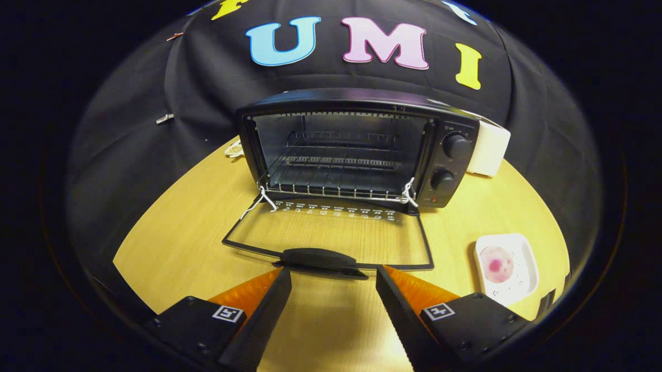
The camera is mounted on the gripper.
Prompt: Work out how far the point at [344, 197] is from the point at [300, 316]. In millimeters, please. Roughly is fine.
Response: 211 mm

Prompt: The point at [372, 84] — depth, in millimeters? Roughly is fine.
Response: 633 mm

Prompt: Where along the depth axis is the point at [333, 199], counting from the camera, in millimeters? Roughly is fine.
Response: 336 mm

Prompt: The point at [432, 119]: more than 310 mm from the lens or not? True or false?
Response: false

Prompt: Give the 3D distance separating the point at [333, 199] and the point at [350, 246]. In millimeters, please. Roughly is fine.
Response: 115 mm

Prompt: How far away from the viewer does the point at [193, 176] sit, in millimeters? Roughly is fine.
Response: 490 mm

